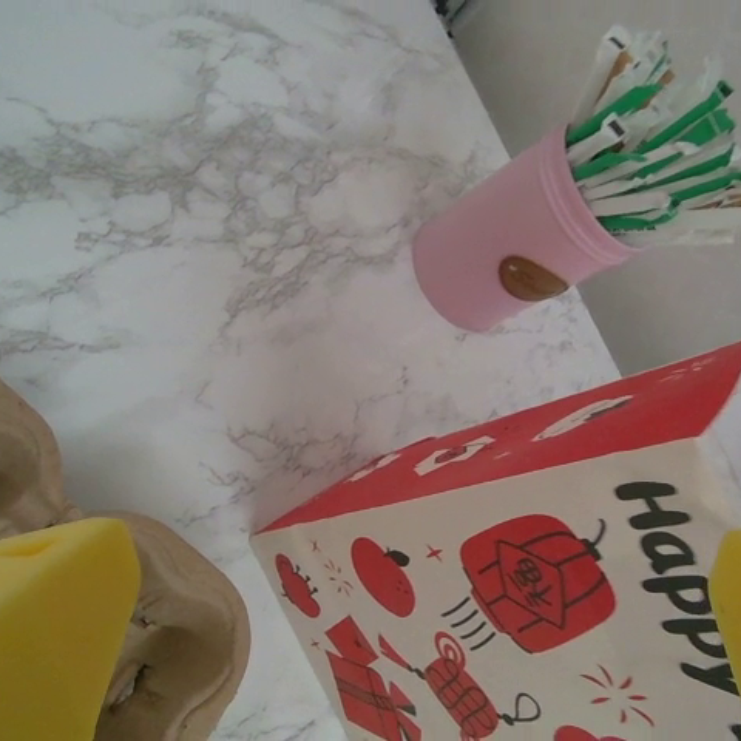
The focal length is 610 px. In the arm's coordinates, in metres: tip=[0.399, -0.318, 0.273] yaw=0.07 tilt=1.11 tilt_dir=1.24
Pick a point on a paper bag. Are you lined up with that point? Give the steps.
Paper bag: pixel (499, 582)
Going straight down, the gripper lands at: (84, 614)
Gap right in the picture ≈ 0.097 m
Gap up in the picture ≈ 0.009 m
Picture right, in the arm's axes = (cos(yaw), sin(yaw)) = (cos(0.07), sin(0.07)) = (0.998, 0.070)
Picture up, in the arm's axes = (-sin(yaw), cos(yaw)) = (-0.070, 0.998)
Move = gap right * picture right + gap up * picture up = 0.097 * (0.998, 0.070) + 0.009 * (-0.070, 0.998) = (0.096, 0.016) m
Goal = tip + move = (0.399, -0.318) + (0.096, 0.016) = (0.495, -0.302) m
Length of the move = sqrt(0.096^2 + 0.016^2) = 0.097 m
Lined up (within 0.02 m)? 0.097 >= 0.02, so no
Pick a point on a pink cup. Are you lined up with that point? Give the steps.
Pink cup: pixel (519, 240)
Going straight down, the gripper lands at: (84, 614)
Gap right in the picture ≈ 0.196 m
Gap up in the picture ≈ 0.246 m
Picture right, in the arm's axes = (cos(yaw), sin(yaw)) = (cos(0.07), sin(0.07)) = (0.998, 0.070)
Picture up, in the arm's axes = (-sin(yaw), cos(yaw)) = (-0.070, 0.998)
Move = gap right * picture right + gap up * picture up = 0.196 * (0.998, 0.070) + 0.246 * (-0.070, 0.998) = (0.178, 0.259) m
Goal = tip + move = (0.399, -0.318) + (0.178, 0.259) = (0.577, -0.059) m
Length of the move = sqrt(0.178^2 + 0.259^2) = 0.314 m
Lined up (within 0.02 m)? 0.314 >= 0.02, so no
